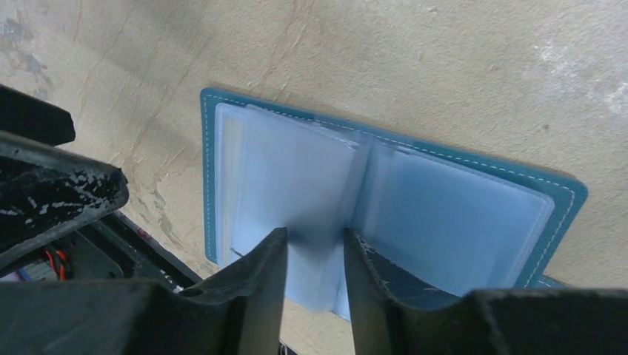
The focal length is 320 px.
the point at (401,66) depth from viewpoint:
117 mm
the point at (118,72) depth from viewpoint:
174 mm
the point at (478,287) depth from viewpoint:
128 mm
the point at (161,154) depth from viewpoint:
184 mm
the point at (315,26) depth from viewpoint:
124 mm
the point at (289,129) depth from viewpoint:
133 mm
the point at (249,174) distance to camera:
154 mm
